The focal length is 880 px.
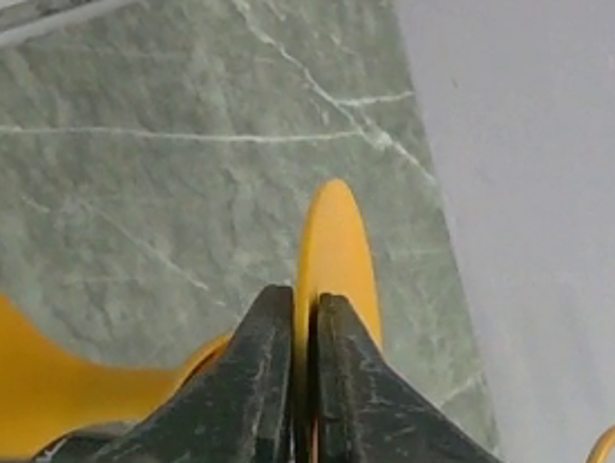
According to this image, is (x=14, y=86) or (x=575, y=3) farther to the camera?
(x=575, y=3)

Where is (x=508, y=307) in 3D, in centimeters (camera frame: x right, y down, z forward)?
(14.6, 5.5, 63.6)

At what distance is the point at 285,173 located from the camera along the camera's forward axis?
20.64 inches

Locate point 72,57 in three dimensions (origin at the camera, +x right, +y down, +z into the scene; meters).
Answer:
(-0.114, -0.085, 0.424)

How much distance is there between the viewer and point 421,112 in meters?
0.609

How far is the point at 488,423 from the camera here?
684 millimetres

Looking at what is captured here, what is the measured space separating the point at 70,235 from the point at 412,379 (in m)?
0.286

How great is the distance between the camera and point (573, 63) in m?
0.515

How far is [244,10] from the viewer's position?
495 mm

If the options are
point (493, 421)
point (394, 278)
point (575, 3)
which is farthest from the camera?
point (493, 421)

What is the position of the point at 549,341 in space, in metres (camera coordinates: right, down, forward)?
(0.172, 0.078, 0.623)

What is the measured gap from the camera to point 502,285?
632 mm

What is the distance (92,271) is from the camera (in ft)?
1.440

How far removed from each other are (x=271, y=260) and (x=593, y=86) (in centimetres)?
21.6

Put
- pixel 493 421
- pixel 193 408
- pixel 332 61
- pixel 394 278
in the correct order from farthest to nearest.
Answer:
pixel 493 421 → pixel 394 278 → pixel 332 61 → pixel 193 408

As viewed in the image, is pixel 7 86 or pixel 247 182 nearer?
pixel 7 86

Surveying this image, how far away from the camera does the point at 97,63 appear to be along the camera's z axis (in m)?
0.433

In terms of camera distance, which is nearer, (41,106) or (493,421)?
(41,106)

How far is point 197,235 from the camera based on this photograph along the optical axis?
0.482 meters

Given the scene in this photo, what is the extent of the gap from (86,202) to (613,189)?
0.313 metres

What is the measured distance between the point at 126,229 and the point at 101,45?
3.67 inches

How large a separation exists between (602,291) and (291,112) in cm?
23.6
